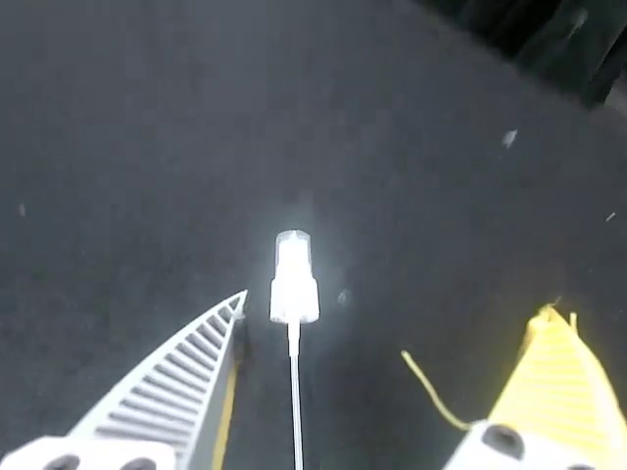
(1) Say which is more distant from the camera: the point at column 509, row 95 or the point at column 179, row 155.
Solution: the point at column 509, row 95
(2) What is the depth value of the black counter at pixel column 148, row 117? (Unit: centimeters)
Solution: approx. 24.1 centimeters
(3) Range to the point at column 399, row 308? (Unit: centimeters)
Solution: approx. 21.9 centimeters
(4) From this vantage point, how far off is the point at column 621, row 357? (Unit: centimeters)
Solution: approx. 22.6 centimeters
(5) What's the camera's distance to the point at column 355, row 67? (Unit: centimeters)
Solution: approx. 26.2 centimeters
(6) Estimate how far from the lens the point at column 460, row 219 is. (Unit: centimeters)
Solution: approx. 24.1 centimeters
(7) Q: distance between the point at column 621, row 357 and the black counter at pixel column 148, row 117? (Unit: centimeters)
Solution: approx. 27.6 centimeters
